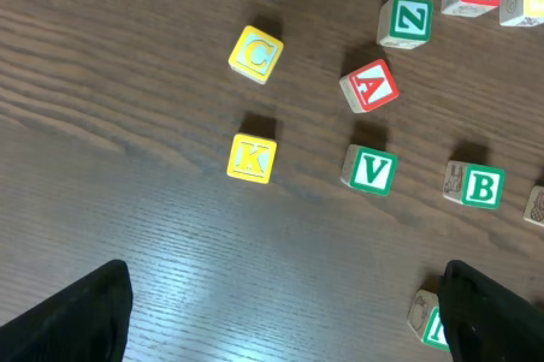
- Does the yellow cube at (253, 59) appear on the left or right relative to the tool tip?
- Left.
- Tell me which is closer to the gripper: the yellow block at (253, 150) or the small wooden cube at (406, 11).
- The yellow block.
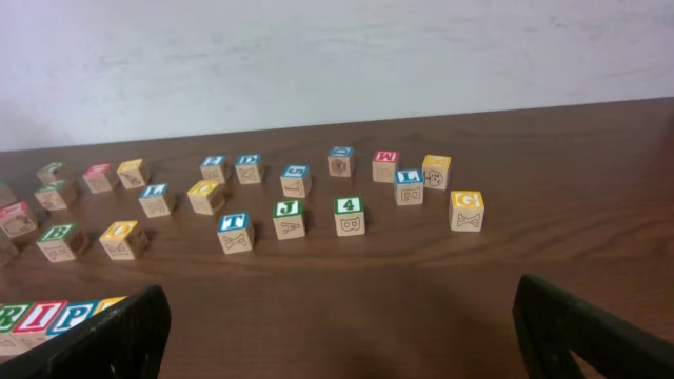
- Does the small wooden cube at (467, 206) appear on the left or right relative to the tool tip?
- Right.
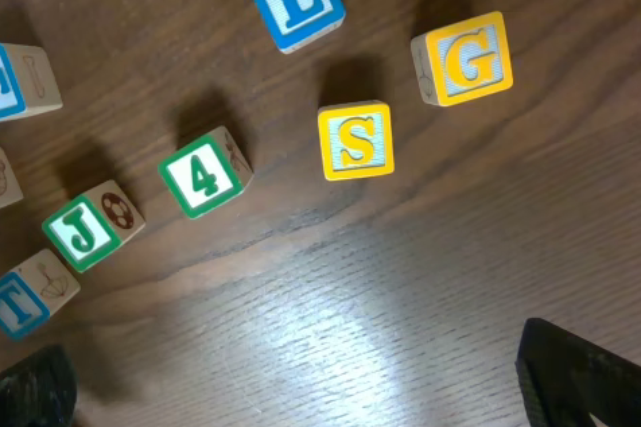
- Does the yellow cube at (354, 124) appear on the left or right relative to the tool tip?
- Right.
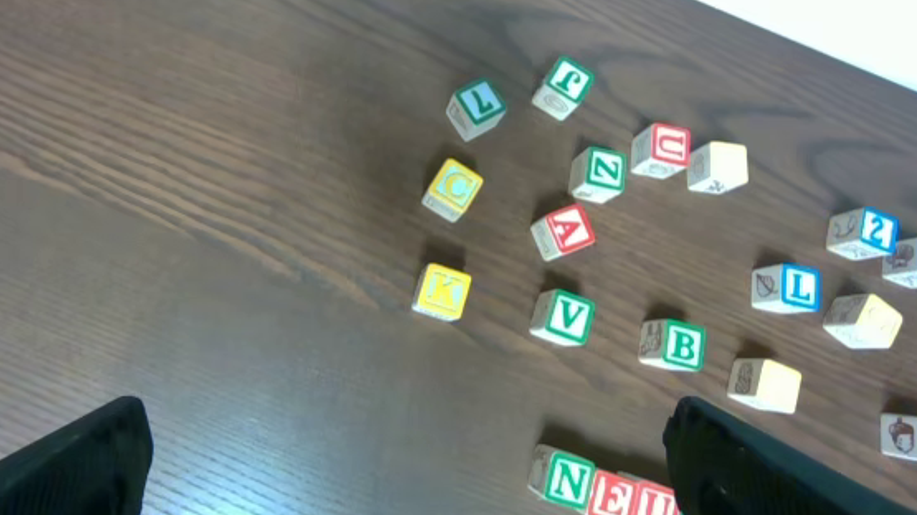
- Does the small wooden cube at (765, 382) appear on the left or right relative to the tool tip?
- Right.
